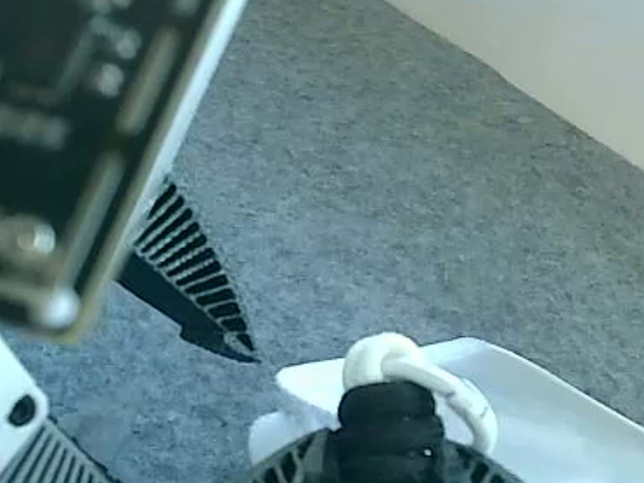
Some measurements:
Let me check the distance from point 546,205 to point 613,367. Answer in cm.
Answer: 12.4 centimeters
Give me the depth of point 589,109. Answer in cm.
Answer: 52.4 centimeters
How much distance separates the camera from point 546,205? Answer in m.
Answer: 0.443 meters
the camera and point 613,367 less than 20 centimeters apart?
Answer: no
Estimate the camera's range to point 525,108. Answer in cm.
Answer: 52.8 centimeters
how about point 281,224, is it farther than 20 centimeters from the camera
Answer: yes
